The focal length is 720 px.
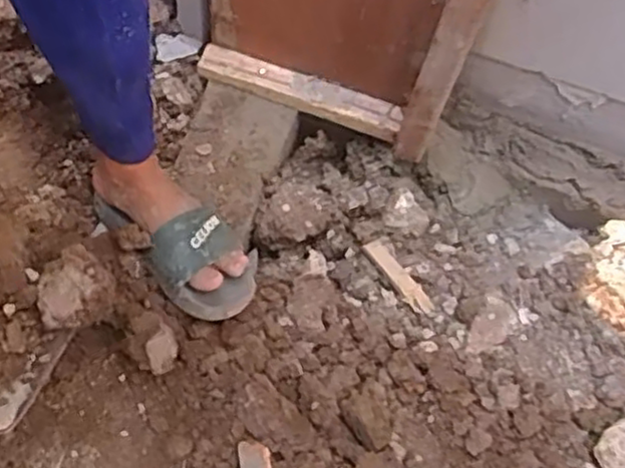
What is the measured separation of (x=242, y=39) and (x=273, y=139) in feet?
0.461

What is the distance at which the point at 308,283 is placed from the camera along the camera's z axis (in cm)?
91.4

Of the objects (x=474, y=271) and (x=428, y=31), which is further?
(x=474, y=271)

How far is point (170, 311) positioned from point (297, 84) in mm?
371

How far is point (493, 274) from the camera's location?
98.1cm

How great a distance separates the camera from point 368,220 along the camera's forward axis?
988 millimetres

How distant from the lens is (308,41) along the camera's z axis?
957mm

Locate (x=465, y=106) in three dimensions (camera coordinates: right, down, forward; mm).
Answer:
(194, -162, 985)

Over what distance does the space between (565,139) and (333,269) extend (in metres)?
0.330

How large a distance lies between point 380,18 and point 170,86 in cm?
30.1

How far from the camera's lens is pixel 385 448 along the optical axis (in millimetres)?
829

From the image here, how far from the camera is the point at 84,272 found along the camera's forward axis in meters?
0.673

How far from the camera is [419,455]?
2.802 ft

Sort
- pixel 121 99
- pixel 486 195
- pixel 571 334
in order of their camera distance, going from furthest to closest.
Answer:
pixel 486 195 → pixel 571 334 → pixel 121 99

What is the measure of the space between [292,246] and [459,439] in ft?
1.057

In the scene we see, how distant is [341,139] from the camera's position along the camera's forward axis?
1.080m

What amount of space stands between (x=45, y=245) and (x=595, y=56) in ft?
2.104

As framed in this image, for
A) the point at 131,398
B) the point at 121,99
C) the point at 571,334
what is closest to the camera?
the point at 121,99

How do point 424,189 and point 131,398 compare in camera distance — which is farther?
point 424,189

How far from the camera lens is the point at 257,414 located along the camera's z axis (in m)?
0.773

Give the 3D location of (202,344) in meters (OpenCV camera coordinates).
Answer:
(-0.130, 0.130, 0.835)

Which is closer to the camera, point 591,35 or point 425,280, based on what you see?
point 591,35

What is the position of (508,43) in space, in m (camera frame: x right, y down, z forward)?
(0.219, -0.216, 0.883)
